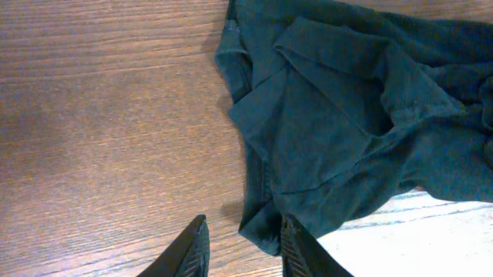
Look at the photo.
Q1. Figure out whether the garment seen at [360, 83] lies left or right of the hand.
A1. To center on the garment seen at [360, 83], the arm must translate right.

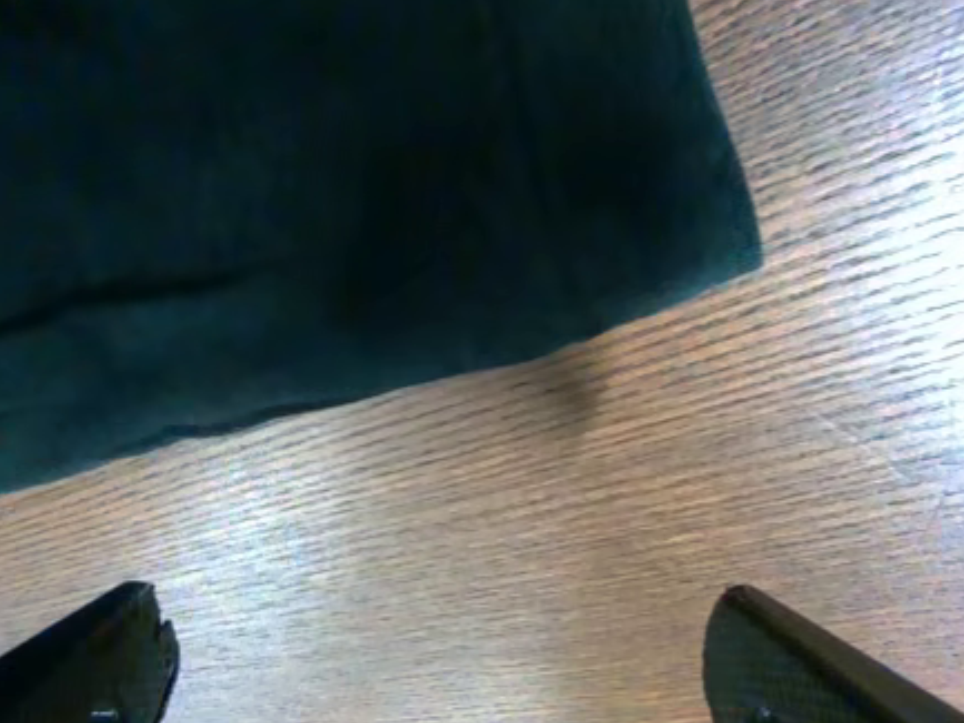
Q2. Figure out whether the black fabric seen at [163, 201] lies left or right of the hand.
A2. To center on the black fabric seen at [163, 201], the arm must translate left.

